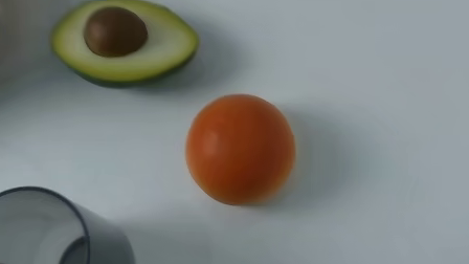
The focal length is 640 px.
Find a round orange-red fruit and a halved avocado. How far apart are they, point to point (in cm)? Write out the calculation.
Round orange-red fruit: at (241, 149), depth ≈ 36.0 cm
Halved avocado: at (124, 42), depth ≈ 40.0 cm
Difference in the image plane ≈ 9.8 cm
Depth difference = 40.0 - 36.0 = 4.0 cm
Total distance = sqrt(difference in the image plane^2 + depth difference^2) = sqrt(9.8^2 + 4.0^2) = 10.6 cm
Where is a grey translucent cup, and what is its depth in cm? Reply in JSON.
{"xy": [41, 256], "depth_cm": 39.1}
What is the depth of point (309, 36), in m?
0.431
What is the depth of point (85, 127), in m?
0.429
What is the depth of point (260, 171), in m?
0.362
